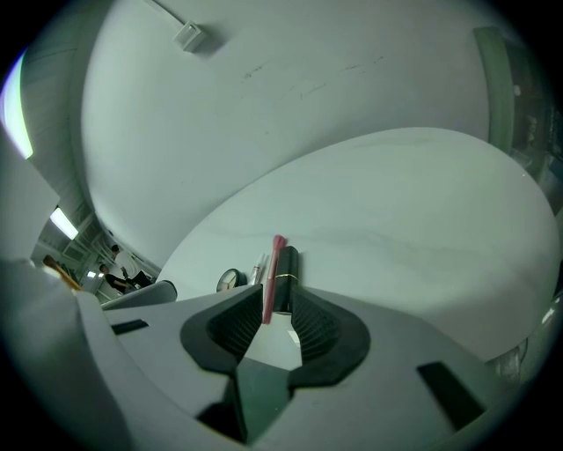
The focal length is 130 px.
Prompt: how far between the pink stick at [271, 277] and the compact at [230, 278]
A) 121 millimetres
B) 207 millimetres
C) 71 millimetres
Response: C

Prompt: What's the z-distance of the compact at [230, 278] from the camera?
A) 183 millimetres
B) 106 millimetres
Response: A

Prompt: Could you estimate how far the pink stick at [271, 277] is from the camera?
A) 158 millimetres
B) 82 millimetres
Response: A

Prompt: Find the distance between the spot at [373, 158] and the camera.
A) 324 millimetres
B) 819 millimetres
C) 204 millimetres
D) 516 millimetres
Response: C

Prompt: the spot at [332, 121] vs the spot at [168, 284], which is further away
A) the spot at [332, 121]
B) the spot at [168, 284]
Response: A

